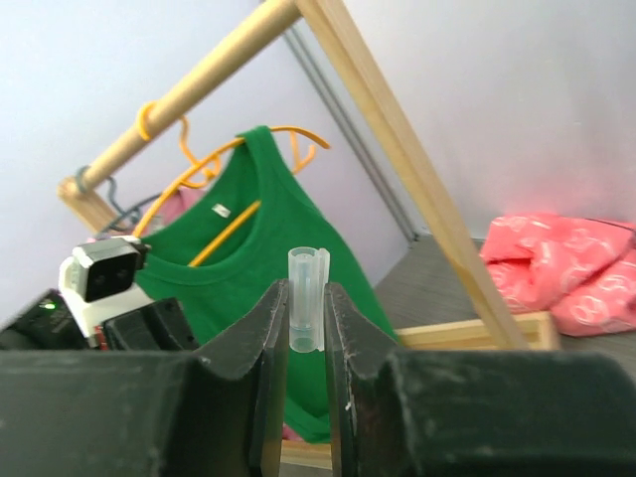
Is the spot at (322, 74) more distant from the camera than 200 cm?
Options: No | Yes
No

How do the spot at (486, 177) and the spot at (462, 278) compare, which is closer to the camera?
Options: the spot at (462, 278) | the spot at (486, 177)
the spot at (462, 278)

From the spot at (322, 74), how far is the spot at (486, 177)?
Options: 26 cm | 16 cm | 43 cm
43 cm

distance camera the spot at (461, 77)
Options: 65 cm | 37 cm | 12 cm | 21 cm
65 cm

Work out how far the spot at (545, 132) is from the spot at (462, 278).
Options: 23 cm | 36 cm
36 cm

